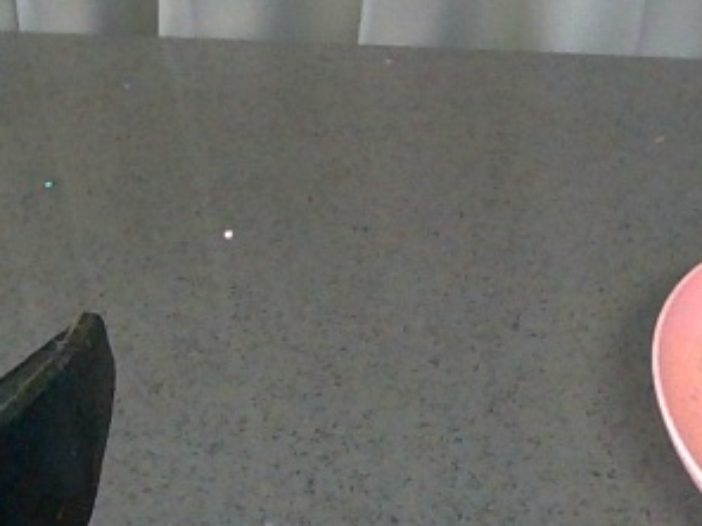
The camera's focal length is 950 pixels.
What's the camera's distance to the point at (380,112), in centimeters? 64 cm
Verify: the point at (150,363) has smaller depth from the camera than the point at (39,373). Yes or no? no
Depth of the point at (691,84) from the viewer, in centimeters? 66 cm
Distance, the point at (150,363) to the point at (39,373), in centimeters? 37 cm
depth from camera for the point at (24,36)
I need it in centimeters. 75 cm
